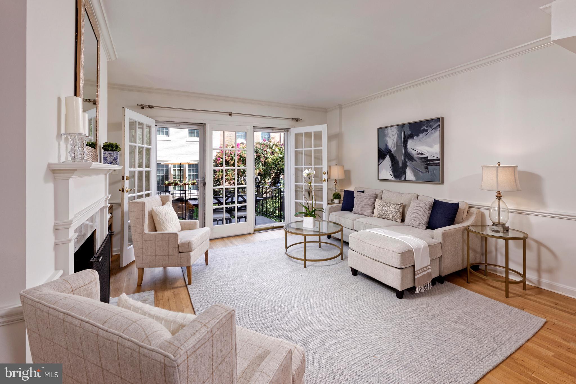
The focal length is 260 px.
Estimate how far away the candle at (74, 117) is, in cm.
139.9
